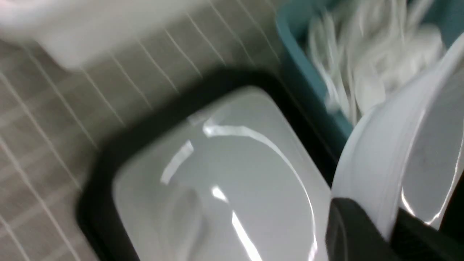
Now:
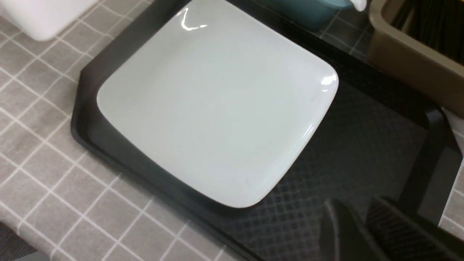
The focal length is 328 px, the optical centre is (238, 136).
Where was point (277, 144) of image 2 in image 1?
out of view
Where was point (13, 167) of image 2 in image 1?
[2, 225]
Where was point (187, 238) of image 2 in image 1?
out of view
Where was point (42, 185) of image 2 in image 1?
[26, 259]
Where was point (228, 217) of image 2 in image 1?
out of view
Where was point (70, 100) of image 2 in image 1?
[84, 163]
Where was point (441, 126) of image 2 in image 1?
out of view
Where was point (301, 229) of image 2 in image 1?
out of view
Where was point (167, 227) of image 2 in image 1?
out of view
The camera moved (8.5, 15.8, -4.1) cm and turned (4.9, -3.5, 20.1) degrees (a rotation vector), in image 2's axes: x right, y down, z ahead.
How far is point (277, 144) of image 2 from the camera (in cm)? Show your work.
In image 1: out of view, so can't triangulate
Depth by eye ~ 40.1 cm
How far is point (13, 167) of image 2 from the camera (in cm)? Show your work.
In image 1: (2, 225)
Lens distortion: small
With the camera's turn undone = (2, 225) rotated by (-4.9, 3.5, -20.1) degrees = (72, 325)
Shift in y = 325 - 167 = 158 px
Pixels from centre = 325 - 136 = 189 px
Depth = (focal length * move down - pixels from centre * move ahead) / shift = (328 * 15.8 - 189 * (-4.1)) / 158 = (5182.4 - (-774.9)) / 158 = 5957.3 / 158 = 37.7 cm
